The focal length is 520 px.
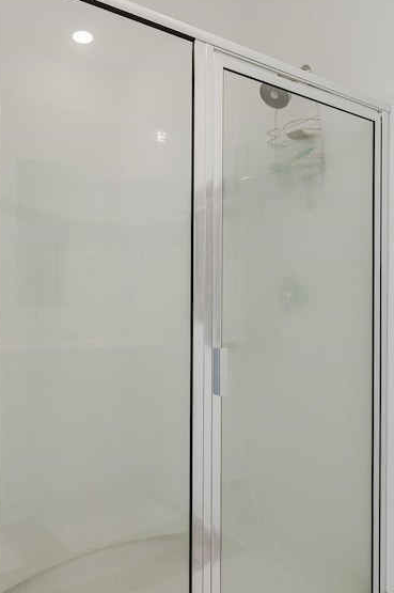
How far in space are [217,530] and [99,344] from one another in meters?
0.58

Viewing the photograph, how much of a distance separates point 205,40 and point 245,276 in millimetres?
584

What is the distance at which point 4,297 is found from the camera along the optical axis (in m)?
1.13

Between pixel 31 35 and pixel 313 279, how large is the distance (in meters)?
0.96

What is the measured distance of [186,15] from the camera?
8.00ft

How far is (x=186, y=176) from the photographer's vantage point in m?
1.36

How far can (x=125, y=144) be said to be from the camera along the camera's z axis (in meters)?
1.30

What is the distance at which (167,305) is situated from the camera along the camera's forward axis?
1303mm

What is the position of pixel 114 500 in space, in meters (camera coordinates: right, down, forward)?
(-0.20, 0.50, 1.22)

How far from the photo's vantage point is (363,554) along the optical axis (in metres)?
1.68

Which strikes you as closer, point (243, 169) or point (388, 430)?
point (243, 169)

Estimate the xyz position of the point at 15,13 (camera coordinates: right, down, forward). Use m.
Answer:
(-0.38, -0.57, 1.18)

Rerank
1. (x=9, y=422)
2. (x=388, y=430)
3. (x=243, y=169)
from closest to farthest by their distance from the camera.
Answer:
1. (x=9, y=422)
2. (x=243, y=169)
3. (x=388, y=430)

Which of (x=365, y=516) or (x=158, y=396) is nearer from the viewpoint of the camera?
(x=158, y=396)

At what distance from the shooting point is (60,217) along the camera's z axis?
120 cm

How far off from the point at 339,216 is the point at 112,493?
3.61 feet

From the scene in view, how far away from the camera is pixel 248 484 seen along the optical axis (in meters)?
1.39

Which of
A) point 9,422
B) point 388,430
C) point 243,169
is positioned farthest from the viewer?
point 388,430

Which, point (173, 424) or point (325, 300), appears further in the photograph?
point (325, 300)

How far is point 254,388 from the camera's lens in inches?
56.5

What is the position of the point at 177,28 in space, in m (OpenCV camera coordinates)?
(-0.05, -0.63, 1.38)

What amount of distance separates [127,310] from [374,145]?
3.60 feet

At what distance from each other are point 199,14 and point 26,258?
1.77 metres
